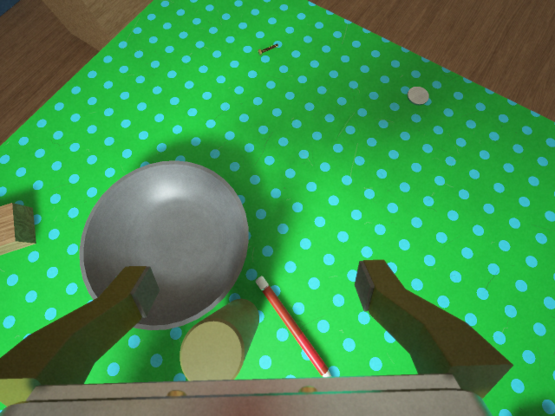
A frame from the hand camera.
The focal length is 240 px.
Prompt: whats closer to the camera the pen @ (x=293, y=328) or the cylinder @ (x=219, y=342)
Response: The cylinder.

Prompt: At what distance from the camera does the bolt @ (x=267, y=48) appear? (in inches)
Response: 9.8 in.

Prompt: the bowl @ (x=168, y=237) vs the coin @ (x=418, y=95), which is further away
Response: The coin.

Prompt: How far away does pixel (x=478, y=75) sit from the point where this was shot? (in inches)
Response: 49.7 in.

Prompt: What is the distance between the camera and pixel (x=285, y=178)? (in inches)
Response: 8.6 in.

Prompt: Distance from the pen @ (x=293, y=328) to the coin @ (x=418, y=95)? (in inches)
Response: 9.5 in.

